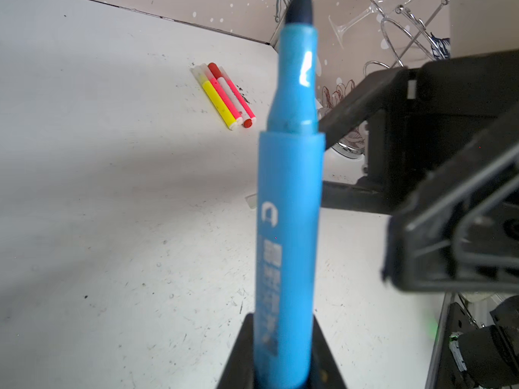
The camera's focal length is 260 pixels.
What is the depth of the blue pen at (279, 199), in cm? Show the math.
Physical size ≈ 1.3 cm
Opposite edges: (257, 199), (320, 201)
Size in pixels = √((320 − 257)² + (201 − 199)²) = 63 px
Depth = focal length × physical size ÷ size in pixels = 260 × 1.3 ÷ 63 = 5.4 cm
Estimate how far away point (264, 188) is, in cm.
5.4
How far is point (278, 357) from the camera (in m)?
0.058
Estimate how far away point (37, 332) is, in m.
0.169
